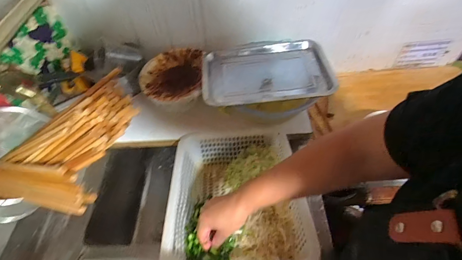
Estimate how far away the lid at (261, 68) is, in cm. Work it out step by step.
Edge pixels: (201, 78), (330, 65)
Physical size: about 31.9 cm
Size in pixels = sqrt((330 - 201)^2 + (78 - 65)^2) = 130 px
Focal length: about 260 px
Distance from the camera = focal length * physical size / size in pixels = 260 * 31.9 / 130 = 63.8 cm
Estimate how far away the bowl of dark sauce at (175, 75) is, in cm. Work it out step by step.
Edge pixels: (138, 76), (201, 76)
Physical size: about 17.2 cm
Size in pixels = 201 - 138 = 63 px
Distance from the camera = focal length * physical size / size in pixels = 260 * 17.2 / 63 = 71.0 cm
